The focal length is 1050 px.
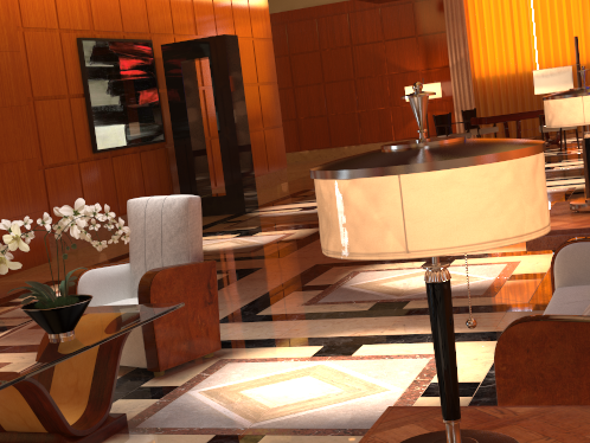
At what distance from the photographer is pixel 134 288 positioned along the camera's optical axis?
6.38m

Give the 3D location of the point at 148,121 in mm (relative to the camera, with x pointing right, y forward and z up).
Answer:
(-2044, 14589, 1396)

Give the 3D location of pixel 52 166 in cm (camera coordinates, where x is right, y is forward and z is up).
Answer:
(-288, 1233, 66)

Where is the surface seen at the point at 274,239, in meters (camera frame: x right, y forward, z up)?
(-0.23, 11.39, -0.20)

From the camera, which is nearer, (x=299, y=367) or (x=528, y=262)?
(x=299, y=367)

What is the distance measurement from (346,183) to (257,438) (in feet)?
9.02

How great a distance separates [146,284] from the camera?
5.75 metres

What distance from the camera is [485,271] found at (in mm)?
7961

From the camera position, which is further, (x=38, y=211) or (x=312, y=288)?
(x=38, y=211)

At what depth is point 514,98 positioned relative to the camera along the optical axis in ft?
81.2

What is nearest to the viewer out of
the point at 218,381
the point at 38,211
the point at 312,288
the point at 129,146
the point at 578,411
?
the point at 578,411

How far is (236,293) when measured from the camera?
8.29 metres

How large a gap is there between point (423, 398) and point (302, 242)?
6.10m

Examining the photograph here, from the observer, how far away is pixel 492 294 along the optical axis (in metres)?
7.09

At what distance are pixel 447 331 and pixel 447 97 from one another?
2359 cm

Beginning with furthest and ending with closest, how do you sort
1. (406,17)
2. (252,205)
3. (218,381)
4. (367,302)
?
(406,17) → (252,205) → (367,302) → (218,381)

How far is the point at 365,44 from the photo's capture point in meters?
25.8

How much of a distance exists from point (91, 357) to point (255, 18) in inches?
576

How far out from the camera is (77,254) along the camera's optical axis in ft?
40.3

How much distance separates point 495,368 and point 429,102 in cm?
2220

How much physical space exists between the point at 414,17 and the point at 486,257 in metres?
17.5

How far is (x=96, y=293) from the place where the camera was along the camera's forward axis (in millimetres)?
6205

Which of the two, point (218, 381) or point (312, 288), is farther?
point (312, 288)
